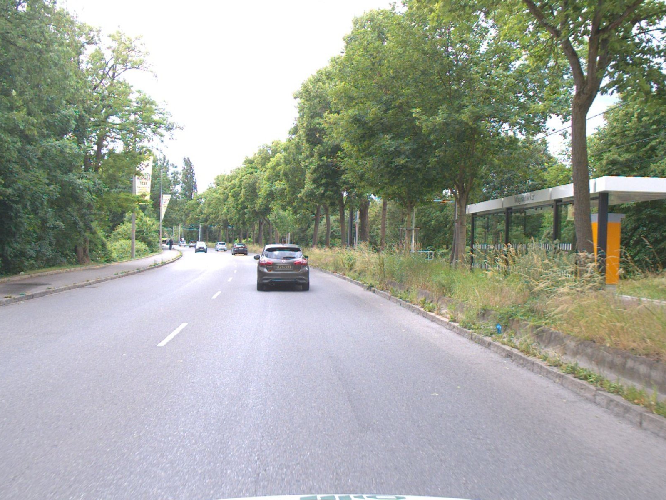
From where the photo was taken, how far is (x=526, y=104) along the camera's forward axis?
17490mm

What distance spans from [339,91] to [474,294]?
8.63 m

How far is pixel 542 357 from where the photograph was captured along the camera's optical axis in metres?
8.69

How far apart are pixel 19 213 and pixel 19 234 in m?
2.81

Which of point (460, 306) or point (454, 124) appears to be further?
point (454, 124)

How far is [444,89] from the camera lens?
18927 millimetres

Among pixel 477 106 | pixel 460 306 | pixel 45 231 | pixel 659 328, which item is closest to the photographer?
pixel 659 328

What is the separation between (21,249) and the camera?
25932 mm

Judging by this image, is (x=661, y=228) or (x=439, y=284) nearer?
(x=439, y=284)

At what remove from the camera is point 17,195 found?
21.8 meters

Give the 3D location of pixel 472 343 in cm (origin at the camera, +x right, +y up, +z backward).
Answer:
(223, -142, -1081)

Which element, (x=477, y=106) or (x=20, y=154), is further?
(x=20, y=154)

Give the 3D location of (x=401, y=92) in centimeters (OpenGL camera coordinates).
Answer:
(176, 384, -1726)

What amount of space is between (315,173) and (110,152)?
41.4 feet

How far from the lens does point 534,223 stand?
53.9 meters

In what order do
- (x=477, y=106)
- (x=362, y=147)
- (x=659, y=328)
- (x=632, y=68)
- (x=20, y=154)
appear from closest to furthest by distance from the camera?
(x=659, y=328) < (x=632, y=68) < (x=477, y=106) < (x=362, y=147) < (x=20, y=154)

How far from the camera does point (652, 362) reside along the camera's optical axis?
22.3ft

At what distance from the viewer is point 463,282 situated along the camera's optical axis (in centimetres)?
1422

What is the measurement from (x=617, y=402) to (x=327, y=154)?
111ft

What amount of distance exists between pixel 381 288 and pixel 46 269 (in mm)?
15180

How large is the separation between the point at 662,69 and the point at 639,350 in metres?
7.58

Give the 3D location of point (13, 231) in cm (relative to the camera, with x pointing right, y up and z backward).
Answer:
(-1130, 62, -2349)

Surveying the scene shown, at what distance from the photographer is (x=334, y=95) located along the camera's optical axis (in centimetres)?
1964
